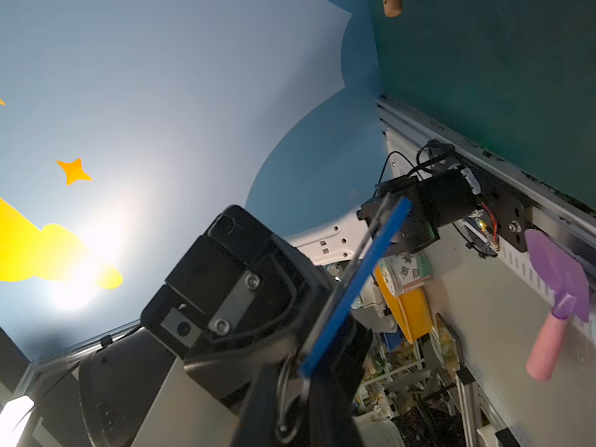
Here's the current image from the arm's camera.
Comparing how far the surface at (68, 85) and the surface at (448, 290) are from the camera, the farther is the surface at (448, 290).
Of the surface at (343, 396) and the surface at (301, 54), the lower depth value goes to the surface at (343, 396).
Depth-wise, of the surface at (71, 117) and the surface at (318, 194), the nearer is the surface at (71, 117).
